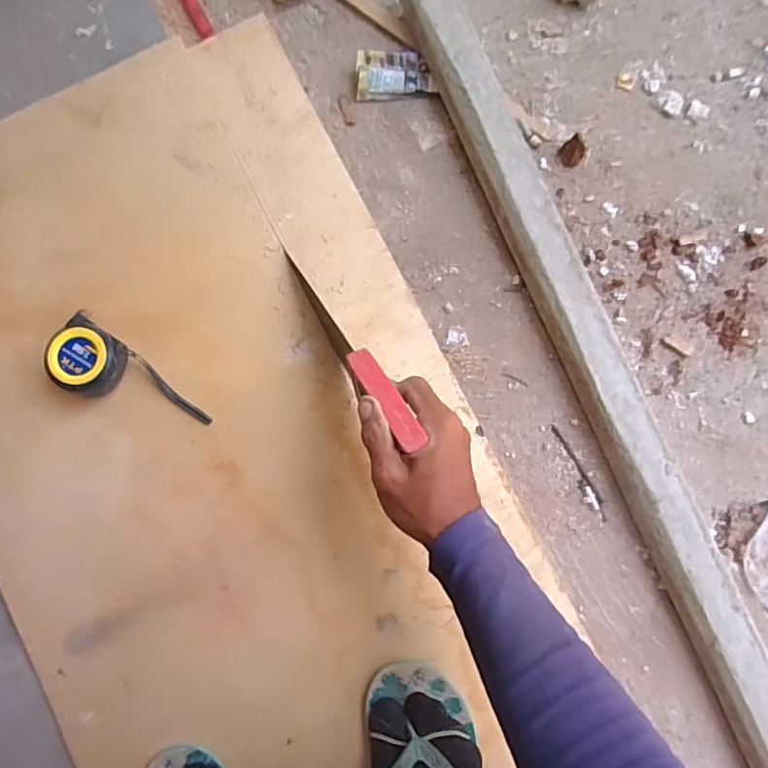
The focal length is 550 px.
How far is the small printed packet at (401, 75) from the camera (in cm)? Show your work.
Opposite edges: (355, 91), (438, 91)
Physical span: about 10.2 cm
Apparent span = 438 - 355 = 83 px
Depth = focal length * physical span / apparent span = 550 * 10.2 / 83 = 67.6 cm
